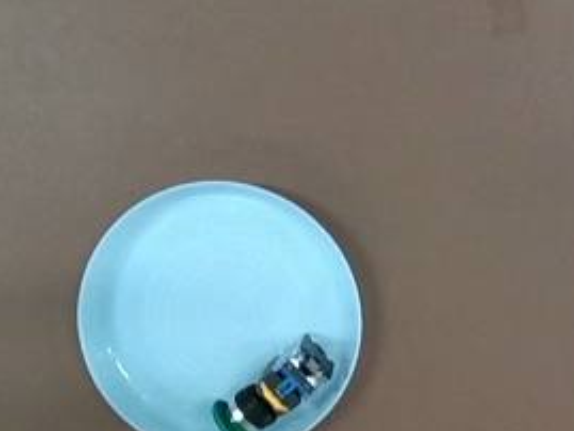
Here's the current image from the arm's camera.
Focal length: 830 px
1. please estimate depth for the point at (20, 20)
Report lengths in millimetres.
approximately 578 millimetres
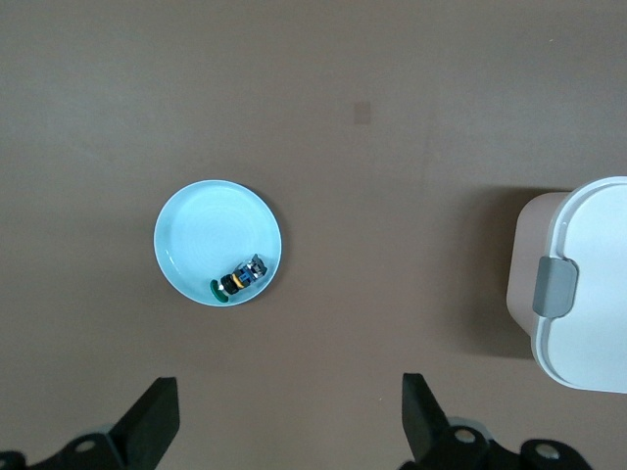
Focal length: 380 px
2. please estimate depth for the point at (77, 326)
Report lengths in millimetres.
approximately 597 millimetres
